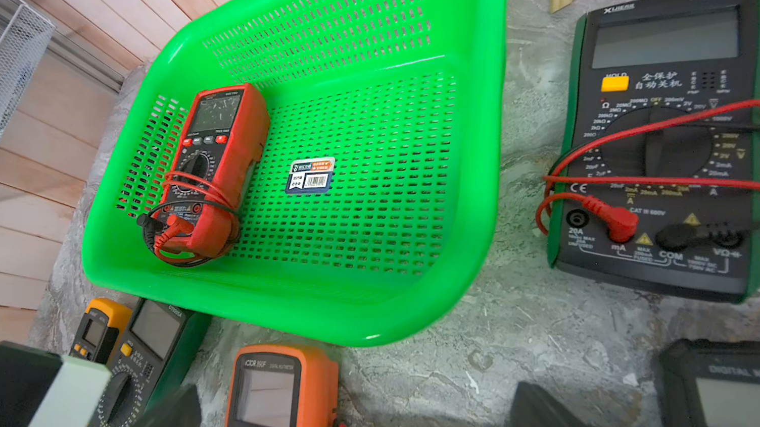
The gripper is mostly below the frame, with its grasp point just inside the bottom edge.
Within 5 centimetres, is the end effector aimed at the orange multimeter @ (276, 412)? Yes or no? No
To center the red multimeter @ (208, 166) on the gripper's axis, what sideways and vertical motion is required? 14.9 centimetres to the left and 2.3 centimetres down
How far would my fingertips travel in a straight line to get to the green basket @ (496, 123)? 12.8 centimetres
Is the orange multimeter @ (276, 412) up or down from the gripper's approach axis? Down
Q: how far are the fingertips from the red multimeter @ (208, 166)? 29.4 centimetres
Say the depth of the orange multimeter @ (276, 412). 22.1 centimetres
